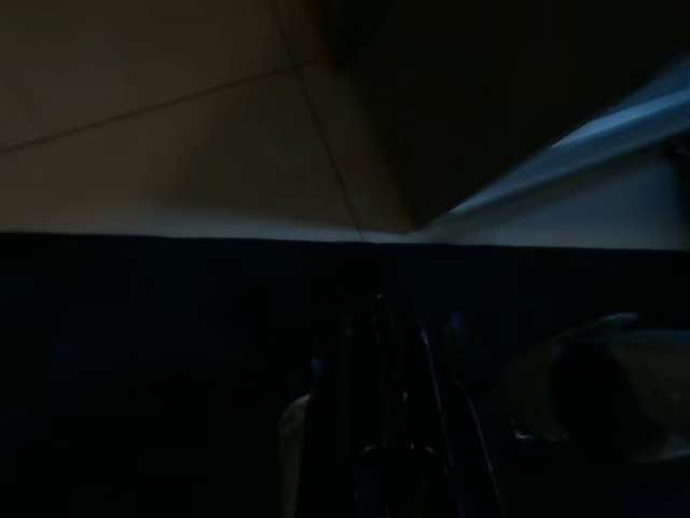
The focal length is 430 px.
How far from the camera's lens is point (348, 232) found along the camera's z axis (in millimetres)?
654

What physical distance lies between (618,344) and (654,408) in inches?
1.98

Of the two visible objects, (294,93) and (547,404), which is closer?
(547,404)

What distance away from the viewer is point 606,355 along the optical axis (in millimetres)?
322

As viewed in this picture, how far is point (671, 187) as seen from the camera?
812mm

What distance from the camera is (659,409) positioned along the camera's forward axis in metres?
0.29

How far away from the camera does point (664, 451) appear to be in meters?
0.30

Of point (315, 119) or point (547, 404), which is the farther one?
point (315, 119)

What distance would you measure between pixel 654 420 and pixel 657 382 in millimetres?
25

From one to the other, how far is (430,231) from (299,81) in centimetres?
32.6

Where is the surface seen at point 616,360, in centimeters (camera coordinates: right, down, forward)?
(20.0, 7.2, 31.6)

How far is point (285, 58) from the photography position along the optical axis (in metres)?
0.71

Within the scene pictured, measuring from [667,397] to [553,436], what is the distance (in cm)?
11.5

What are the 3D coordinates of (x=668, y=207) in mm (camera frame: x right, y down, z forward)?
(614, -106, 807)

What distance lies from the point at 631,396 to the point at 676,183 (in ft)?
2.34

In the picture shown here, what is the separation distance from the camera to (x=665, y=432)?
28.5cm

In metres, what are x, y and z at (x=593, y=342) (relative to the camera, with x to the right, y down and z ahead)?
(0.197, 0.063, 0.340)

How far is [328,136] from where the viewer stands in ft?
2.23

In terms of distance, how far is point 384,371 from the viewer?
80mm

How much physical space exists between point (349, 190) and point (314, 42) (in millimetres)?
267
